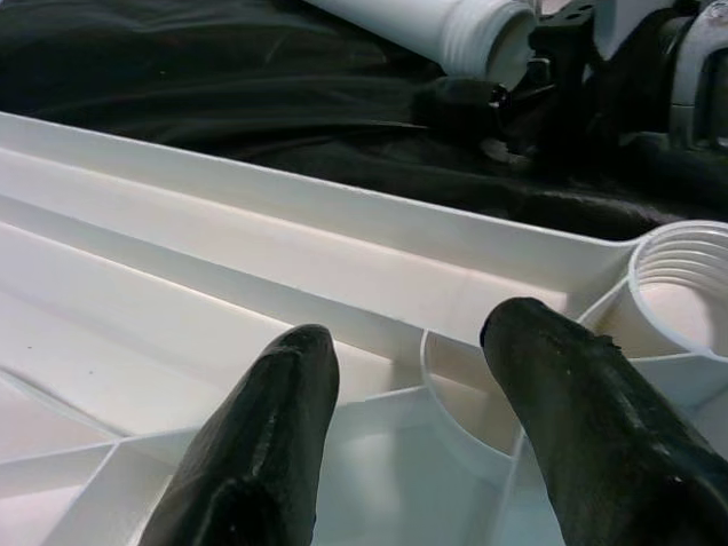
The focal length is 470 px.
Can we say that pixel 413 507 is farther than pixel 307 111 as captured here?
No

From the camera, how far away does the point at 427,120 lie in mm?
238

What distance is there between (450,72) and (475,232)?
143 millimetres

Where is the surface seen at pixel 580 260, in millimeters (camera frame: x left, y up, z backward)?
(-73, 4, -155)

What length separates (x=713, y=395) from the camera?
0.422 ft

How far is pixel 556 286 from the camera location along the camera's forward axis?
0.165m

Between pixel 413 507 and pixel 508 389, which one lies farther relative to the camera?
pixel 413 507

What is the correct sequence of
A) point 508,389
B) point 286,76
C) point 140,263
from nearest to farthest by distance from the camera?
point 508,389 < point 140,263 < point 286,76

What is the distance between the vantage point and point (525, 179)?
0.214 meters

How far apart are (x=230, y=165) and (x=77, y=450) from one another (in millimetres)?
113

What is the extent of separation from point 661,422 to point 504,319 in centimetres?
4.0

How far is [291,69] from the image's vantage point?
0.948 feet

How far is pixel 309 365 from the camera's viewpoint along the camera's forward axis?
81mm

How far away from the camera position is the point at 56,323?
7.42 inches

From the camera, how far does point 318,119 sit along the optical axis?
0.255 meters

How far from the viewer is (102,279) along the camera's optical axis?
0.198m

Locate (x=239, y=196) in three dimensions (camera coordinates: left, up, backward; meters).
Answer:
(0.052, 0.032, -0.196)

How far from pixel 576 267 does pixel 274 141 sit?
16.6 centimetres

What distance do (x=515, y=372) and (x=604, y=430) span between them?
0.030 m

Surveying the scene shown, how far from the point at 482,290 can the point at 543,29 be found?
112mm

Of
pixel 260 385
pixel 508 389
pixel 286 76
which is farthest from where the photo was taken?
pixel 286 76

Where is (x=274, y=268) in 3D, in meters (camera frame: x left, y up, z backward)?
(0.035, 0.002, -0.183)

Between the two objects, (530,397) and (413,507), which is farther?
(413,507)
